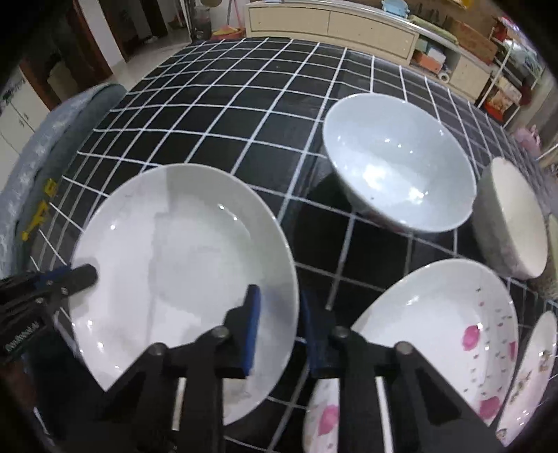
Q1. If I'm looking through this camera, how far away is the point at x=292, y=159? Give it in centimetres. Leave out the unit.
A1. 15

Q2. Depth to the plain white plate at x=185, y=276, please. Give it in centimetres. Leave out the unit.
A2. 13

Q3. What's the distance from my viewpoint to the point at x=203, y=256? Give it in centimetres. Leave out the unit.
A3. 13

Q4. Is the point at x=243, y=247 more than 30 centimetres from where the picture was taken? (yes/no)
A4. no

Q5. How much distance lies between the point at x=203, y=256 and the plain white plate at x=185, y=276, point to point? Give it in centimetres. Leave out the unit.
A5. 2

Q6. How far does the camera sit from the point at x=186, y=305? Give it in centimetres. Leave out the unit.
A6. 12

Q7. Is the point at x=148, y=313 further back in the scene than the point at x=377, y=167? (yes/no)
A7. no

